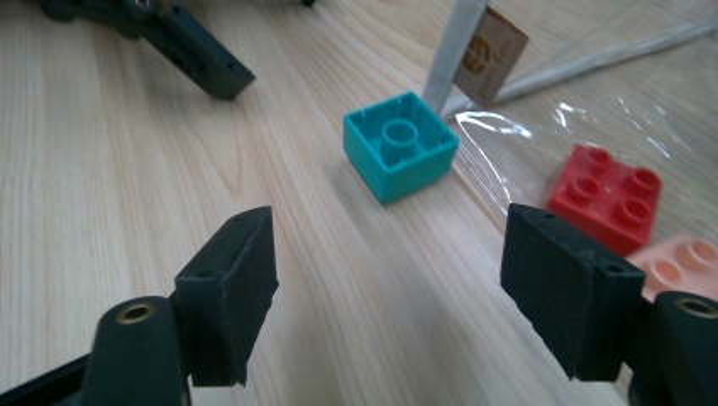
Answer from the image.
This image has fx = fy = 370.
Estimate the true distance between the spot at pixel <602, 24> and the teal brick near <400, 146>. About 18.0 centimetres, straight-line.
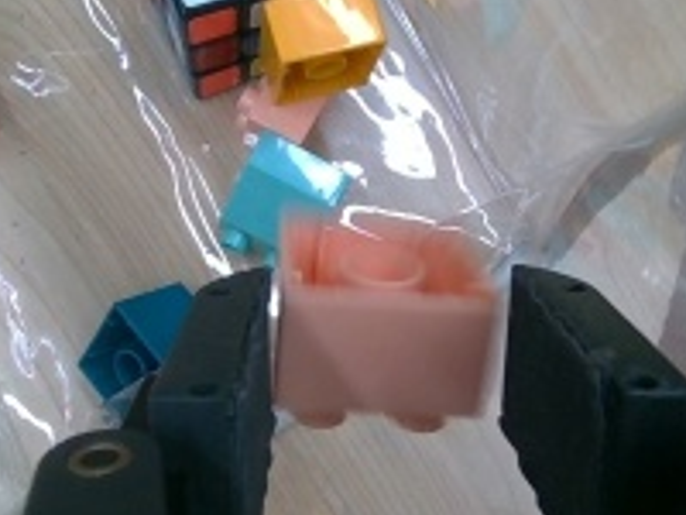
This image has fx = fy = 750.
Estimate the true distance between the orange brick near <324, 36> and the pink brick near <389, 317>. About 13.8 centimetres, straight-line.
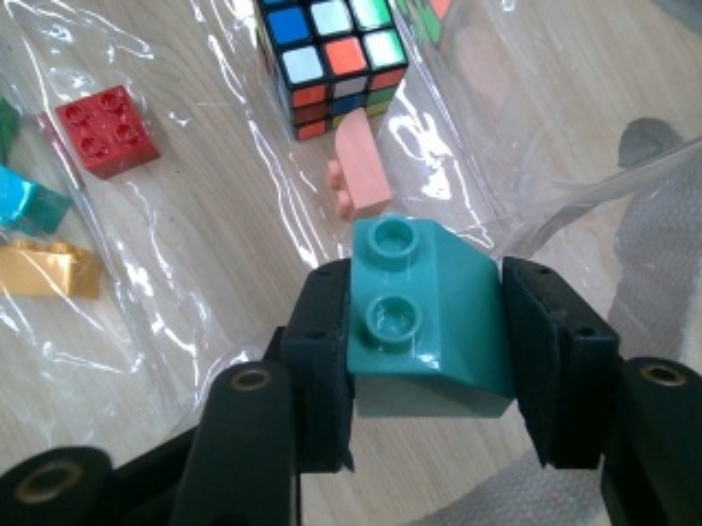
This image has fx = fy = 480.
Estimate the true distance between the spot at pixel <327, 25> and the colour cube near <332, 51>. About 1.2 centimetres, straight-line.
